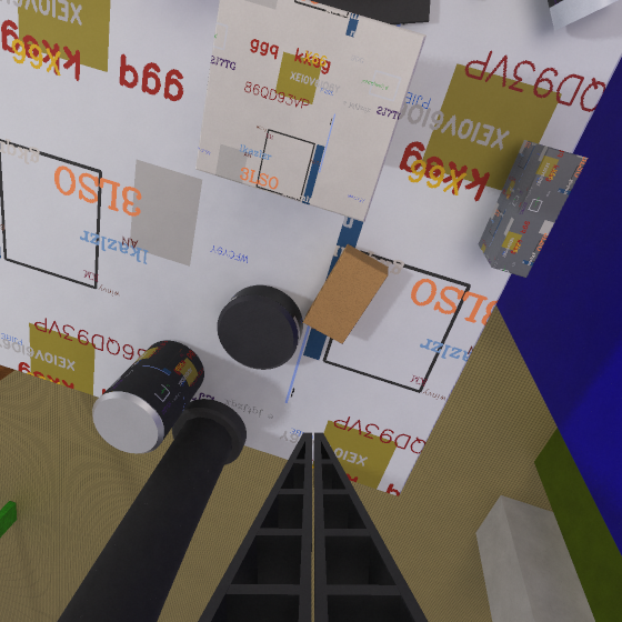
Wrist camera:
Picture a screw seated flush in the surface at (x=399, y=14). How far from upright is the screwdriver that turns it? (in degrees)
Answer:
0 degrees.
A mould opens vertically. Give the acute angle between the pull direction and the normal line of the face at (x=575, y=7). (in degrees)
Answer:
41 degrees.
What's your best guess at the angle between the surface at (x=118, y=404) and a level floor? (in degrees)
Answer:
0 degrees.
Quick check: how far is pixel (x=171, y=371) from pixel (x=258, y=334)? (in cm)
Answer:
10.1 centimeters.
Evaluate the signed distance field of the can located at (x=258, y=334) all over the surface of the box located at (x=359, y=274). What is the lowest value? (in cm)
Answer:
0.5 centimeters.
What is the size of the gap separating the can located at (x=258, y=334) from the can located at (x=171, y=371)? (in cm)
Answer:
5.2 centimeters.
